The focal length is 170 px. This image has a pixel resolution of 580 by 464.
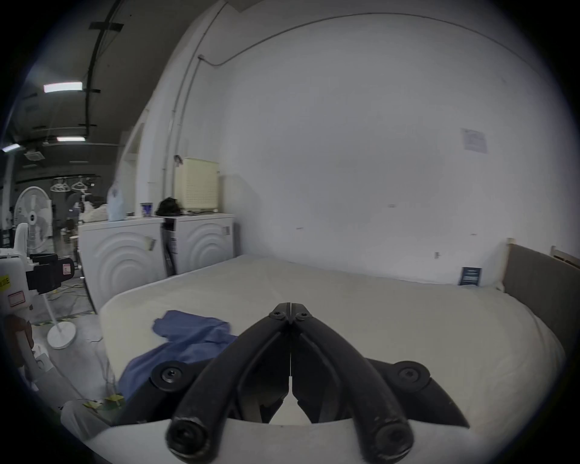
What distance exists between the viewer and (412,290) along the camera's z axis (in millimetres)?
750

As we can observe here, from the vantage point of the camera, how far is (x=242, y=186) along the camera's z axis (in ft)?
5.043

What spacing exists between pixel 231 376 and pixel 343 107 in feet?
4.689

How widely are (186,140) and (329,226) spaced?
77.08 inches

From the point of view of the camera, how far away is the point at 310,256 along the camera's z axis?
126.1 cm

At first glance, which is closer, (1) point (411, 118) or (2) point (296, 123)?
(1) point (411, 118)

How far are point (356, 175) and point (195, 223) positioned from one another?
1168mm

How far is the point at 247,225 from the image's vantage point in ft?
5.087

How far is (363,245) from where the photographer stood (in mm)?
1066

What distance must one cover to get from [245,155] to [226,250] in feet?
2.946

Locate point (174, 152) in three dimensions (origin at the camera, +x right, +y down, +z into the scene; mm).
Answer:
(-1357, -933, 1576)

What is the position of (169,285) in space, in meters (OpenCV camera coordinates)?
(-0.621, 0.274, 0.717)

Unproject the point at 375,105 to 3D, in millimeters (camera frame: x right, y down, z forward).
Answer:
(600, -890, 895)

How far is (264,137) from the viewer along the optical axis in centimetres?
136.0

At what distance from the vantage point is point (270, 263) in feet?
3.924

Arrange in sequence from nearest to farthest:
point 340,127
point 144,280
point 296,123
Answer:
point 144,280
point 340,127
point 296,123

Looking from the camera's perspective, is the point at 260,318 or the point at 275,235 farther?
the point at 275,235

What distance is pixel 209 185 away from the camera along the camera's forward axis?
56.70 inches

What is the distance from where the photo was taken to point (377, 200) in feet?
3.263

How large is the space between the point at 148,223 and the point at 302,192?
3.528ft

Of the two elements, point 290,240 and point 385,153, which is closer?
point 385,153

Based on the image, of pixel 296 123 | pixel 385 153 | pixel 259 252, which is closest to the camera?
pixel 385 153

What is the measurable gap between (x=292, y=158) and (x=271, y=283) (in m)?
0.938
